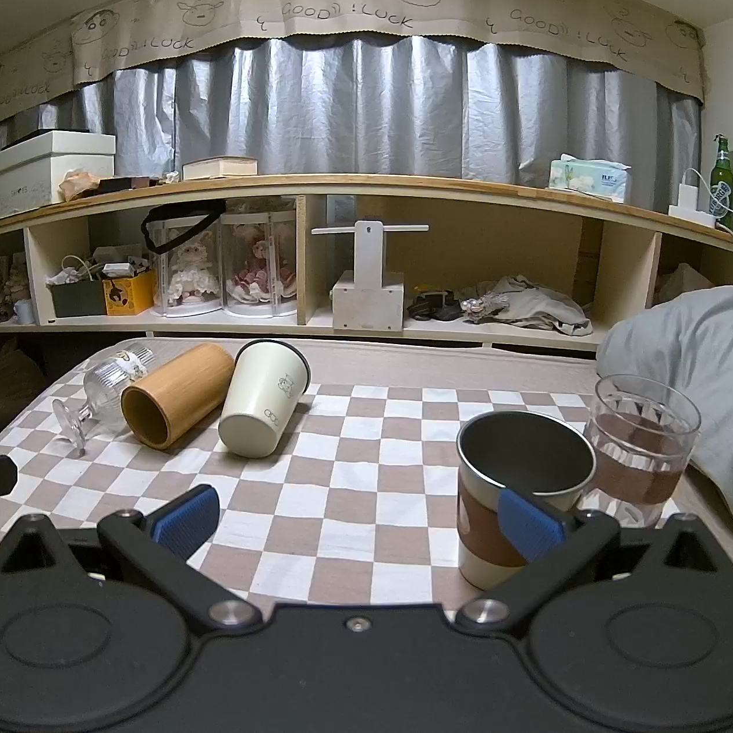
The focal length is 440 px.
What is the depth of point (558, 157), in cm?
91.8
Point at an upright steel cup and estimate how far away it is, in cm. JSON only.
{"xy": [523, 452], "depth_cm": 27.0}
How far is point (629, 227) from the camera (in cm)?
78.1
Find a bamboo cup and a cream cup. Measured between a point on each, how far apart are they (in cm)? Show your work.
Bamboo cup: pixel (176, 393), depth ≈ 38.6 cm
Cream cup: pixel (266, 399), depth ≈ 38.5 cm
Offset across the image ≈ 9.1 cm
Depth offset = 38.6 - 38.5 = 0.1 cm
Distance = sqrt(offset across the image^2 + depth offset^2) = sqrt(9.1^2 + 0.1^2) = 9.1 cm
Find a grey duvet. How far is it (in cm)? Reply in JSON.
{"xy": [732, 384], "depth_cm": 40.8}
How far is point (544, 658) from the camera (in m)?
0.04
